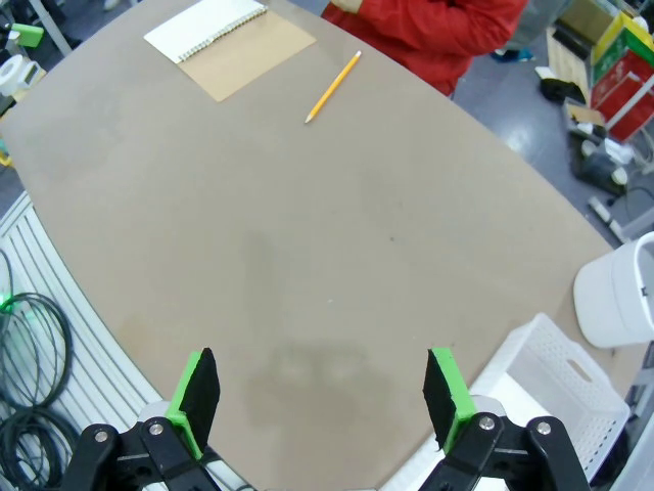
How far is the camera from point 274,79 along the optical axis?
543mm

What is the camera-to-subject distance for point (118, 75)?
21.61 inches

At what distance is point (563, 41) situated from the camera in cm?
183.7

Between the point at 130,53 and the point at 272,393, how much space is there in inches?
25.57

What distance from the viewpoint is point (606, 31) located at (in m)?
1.66

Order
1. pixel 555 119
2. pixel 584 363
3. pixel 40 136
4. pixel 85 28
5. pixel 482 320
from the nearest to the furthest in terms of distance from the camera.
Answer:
pixel 584 363 < pixel 482 320 < pixel 40 136 < pixel 555 119 < pixel 85 28

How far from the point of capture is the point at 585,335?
0.43 metres

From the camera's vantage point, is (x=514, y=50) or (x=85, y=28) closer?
(x=514, y=50)

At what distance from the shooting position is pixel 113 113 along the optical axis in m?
0.52

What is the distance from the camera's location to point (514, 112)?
1.66m

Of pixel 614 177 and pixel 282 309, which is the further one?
pixel 614 177

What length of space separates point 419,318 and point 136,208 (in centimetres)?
41.1

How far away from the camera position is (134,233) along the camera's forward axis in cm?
46.2

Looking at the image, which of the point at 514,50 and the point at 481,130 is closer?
the point at 481,130

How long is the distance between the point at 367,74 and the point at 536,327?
45.3 cm

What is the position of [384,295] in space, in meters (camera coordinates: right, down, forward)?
(0.070, 0.051, 0.449)

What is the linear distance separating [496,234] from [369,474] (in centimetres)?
35.5

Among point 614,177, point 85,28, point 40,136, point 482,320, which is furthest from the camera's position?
point 85,28

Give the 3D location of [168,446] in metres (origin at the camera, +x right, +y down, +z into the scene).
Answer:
(-0.041, 0.050, 0.081)

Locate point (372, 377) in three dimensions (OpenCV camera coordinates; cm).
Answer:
(5.3, 14.7, 41.9)

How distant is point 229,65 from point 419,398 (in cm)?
57.8

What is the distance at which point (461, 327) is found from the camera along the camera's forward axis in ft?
1.44

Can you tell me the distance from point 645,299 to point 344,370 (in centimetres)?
37.9
